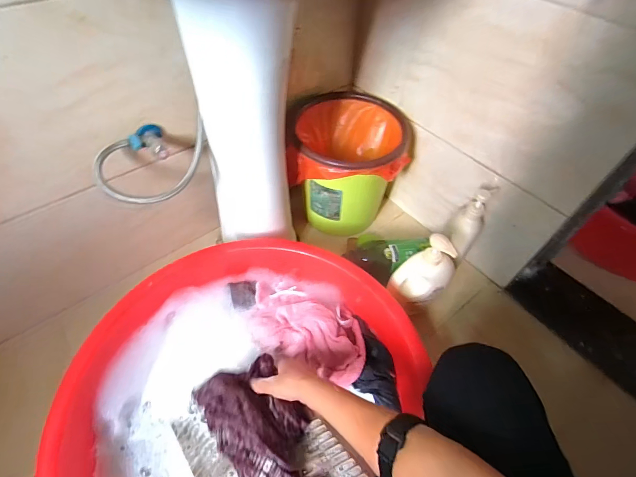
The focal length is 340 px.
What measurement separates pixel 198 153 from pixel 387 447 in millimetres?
554

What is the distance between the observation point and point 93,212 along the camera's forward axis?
695 millimetres

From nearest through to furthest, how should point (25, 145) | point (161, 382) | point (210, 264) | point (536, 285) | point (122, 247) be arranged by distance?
point (25, 145) < point (161, 382) < point (210, 264) < point (122, 247) < point (536, 285)

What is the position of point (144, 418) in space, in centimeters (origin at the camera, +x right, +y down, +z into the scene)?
(-29.7, 30.7, 58.6)

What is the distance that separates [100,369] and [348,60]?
0.838 meters

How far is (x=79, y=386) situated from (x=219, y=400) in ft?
0.792

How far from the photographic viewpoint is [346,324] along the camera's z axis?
665mm

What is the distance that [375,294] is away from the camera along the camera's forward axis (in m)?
0.647

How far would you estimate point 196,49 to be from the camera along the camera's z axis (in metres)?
0.512

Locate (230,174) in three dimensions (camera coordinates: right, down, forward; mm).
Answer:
(-180, -131, 704)

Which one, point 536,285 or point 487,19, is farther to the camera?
point 536,285

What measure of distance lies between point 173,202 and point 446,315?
712 millimetres

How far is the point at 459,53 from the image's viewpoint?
2.157 ft

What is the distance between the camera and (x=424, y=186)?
0.921m

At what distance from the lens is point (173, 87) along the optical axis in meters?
0.642

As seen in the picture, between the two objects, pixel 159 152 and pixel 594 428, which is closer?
pixel 159 152

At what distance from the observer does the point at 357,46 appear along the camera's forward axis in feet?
2.717

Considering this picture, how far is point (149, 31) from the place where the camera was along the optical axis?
1.866ft

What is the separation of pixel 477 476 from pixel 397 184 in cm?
78.7

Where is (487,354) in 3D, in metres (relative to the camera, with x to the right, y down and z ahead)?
(0.211, 0.145, 0.428)

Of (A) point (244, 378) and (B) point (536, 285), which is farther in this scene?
(B) point (536, 285)

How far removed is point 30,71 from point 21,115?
69mm

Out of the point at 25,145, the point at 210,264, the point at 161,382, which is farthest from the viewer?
the point at 210,264
